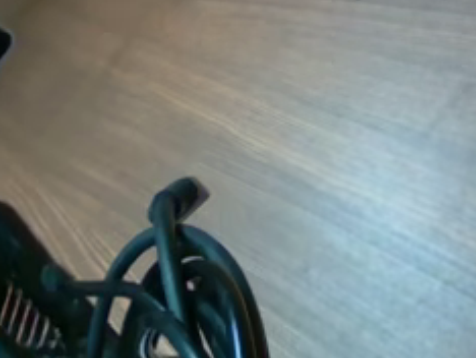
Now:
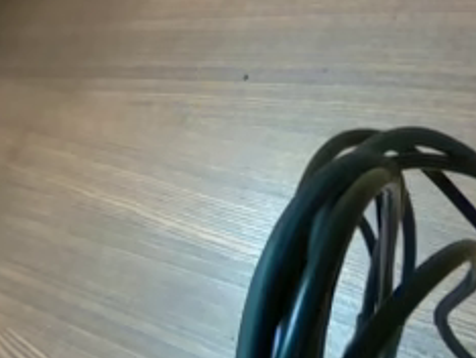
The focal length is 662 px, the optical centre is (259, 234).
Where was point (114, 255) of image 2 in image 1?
[200, 170]
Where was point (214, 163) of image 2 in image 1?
[312, 86]
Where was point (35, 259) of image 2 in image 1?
[125, 165]
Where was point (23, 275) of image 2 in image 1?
[112, 179]
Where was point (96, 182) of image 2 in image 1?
[192, 93]
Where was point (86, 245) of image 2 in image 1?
[174, 156]
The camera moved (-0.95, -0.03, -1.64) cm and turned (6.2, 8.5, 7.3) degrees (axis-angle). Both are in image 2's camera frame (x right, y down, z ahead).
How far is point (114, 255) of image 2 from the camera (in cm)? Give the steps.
In image 1: (200, 170)
Lens distortion: small
With the camera's turn undone = (200, 170) rotated by (-6.2, -8.5, -7.3) degrees = (96, 256)
Parallax in x = 96 - 114 = -18 px
Pixels from centre = 96 - 259 = -163 px
Depth = (focal length × move right - pixels from centre × move ahead) / parallax = (662 × (-0.95) - (-163) × (-1.64)) / (-18) = (-628.9 - 267.32) / (-18) = -896.22 / (-18) = 49.8 cm
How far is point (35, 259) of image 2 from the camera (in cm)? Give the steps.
In image 1: (125, 165)
Lens distortion: small
With the camera's turn undone = (125, 165) rotated by (-6.2, -8.5, -7.3) degrees = (16, 260)
Parallax in x = 16 - 35 = -19 px
Pixels from centre = 16 - 259 = -243 px
Depth = (focal length × move right - pixels from centre × move ahead) / parallax = (662 × (-0.95) - (-243) × (-1.64)) / (-19) = (-628.9 - 398.52) / (-19) = -1027.42 / (-19) = 54.1 cm
